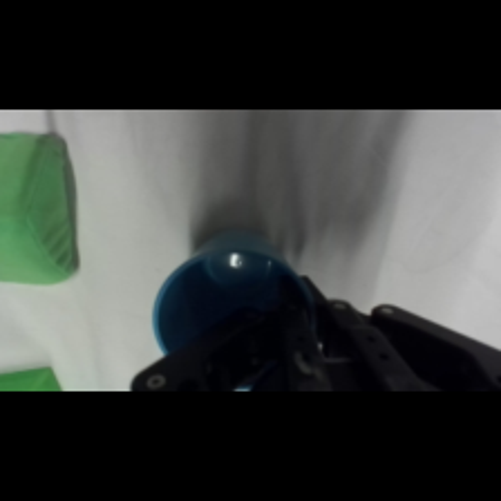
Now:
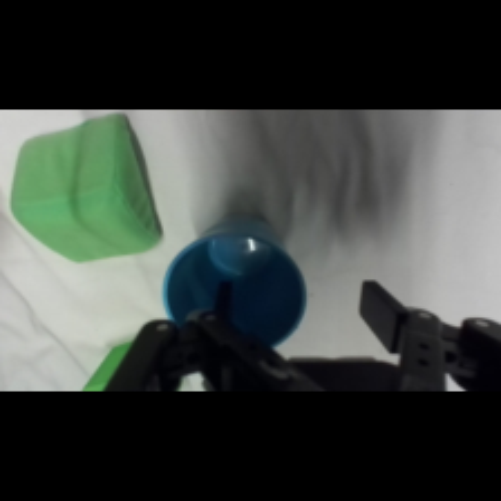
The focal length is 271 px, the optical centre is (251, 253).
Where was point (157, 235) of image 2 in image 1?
[71, 269]
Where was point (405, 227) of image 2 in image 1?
hidden
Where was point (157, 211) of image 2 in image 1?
[78, 244]
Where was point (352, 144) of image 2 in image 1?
[287, 229]
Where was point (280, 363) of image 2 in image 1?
on the gripper
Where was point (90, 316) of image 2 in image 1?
out of view
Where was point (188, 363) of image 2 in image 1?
on the gripper
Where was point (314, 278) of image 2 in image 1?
hidden
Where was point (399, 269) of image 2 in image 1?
hidden
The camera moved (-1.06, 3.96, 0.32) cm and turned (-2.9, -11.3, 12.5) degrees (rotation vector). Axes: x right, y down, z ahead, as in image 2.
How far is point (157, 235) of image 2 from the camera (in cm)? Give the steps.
Match in image 1: (71, 269)
Lens distortion: small
With the camera's turn undone = (71, 269) rotated by (2.9, 11.3, -12.5) degrees = (145, 284)
Shift in y = 284 - 235 = 49 px
Pixels from centre = 284 - 253 = 31 px
Depth = (focal length · move down - pixels from centre · move ahead) / shift = (271 · 3.96 - 31 · 0.32) / 49 = (1073.16 - 9.92) / 49 = 1063.24 / 49 = 21.7 cm
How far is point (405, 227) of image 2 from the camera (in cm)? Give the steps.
Match in image 1: hidden, so can't triangulate
Estimated depth ≈ 20.9 cm
